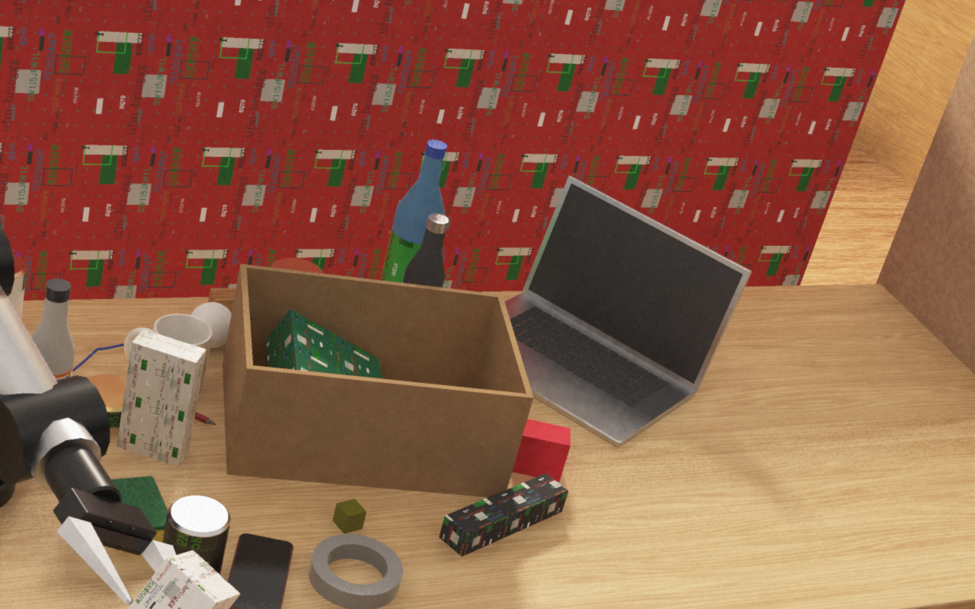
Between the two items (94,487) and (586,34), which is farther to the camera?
(586,34)

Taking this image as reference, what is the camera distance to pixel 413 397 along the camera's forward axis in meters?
2.235

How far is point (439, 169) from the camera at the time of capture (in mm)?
2564

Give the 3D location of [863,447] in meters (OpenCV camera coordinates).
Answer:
(0.587, 0.223, 2.678)

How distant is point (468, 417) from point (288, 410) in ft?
0.779

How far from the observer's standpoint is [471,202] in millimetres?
3007

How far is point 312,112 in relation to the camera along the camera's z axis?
2.781 meters

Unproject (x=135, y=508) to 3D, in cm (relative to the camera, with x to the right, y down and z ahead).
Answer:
(-39.6, 23.0, 192.7)

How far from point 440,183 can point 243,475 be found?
85.7 cm

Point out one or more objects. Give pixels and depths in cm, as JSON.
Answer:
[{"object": "phone", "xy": [260, 572], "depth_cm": 209.3}]

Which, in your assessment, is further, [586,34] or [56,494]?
[586,34]

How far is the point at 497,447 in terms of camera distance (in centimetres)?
230.0

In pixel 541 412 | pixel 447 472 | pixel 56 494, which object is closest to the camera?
pixel 56 494

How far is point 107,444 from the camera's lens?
2003 millimetres

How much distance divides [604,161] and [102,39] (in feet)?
3.096

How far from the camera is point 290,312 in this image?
239.9 cm

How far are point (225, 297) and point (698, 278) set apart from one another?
0.727 meters

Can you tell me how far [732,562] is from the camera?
2342mm
